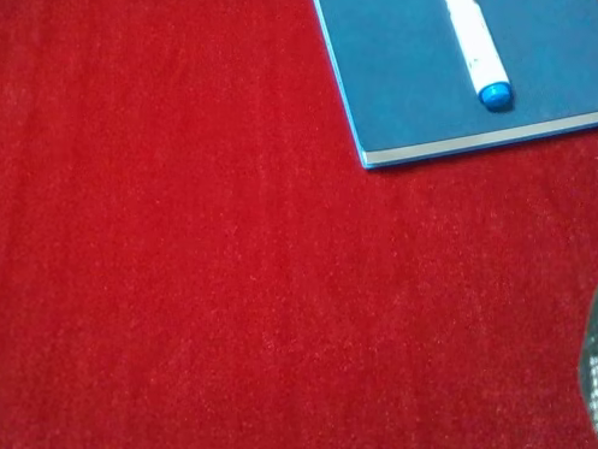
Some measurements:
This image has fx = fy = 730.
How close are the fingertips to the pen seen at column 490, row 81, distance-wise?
28.7cm
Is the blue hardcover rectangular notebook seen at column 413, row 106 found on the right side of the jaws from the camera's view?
Yes
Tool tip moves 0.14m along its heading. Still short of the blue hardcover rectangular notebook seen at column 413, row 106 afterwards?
Yes
